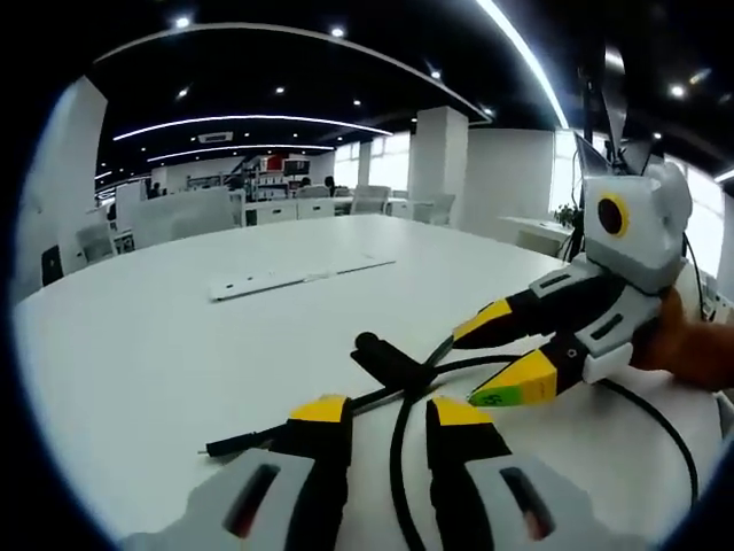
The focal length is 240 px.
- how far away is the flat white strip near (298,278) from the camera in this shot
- 30cm
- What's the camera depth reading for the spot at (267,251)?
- 42cm
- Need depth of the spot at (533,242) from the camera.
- 179cm
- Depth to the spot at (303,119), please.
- 398cm
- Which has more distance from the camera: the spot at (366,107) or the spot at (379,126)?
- the spot at (379,126)
